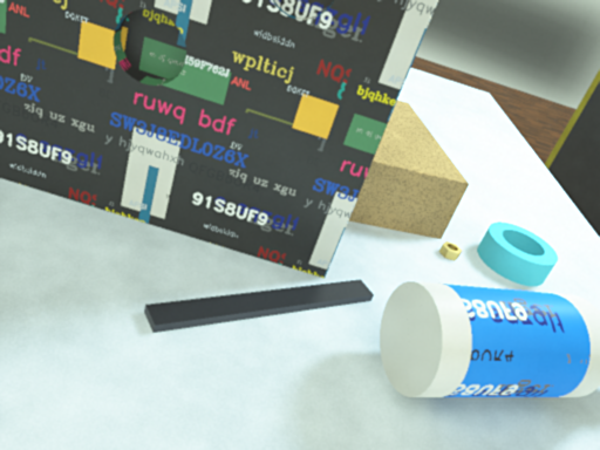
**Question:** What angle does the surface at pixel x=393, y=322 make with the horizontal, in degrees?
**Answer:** 90

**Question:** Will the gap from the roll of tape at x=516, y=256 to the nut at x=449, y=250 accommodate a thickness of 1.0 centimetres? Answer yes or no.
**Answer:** Yes.

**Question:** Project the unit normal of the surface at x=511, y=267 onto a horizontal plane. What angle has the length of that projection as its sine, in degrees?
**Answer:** 90

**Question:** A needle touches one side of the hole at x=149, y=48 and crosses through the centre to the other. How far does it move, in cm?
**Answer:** 3.6

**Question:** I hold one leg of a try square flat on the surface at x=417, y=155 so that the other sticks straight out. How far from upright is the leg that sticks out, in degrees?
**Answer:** 0

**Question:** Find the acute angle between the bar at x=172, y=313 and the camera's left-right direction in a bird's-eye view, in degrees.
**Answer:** 30

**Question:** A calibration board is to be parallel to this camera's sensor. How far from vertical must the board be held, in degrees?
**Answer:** 30

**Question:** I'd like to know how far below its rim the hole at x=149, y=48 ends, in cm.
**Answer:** 1.1

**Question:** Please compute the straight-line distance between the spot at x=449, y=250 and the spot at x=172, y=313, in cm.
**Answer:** 20.7

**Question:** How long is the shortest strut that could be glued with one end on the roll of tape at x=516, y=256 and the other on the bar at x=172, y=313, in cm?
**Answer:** 11.9

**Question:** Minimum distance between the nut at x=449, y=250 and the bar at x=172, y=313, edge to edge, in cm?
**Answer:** 8.9

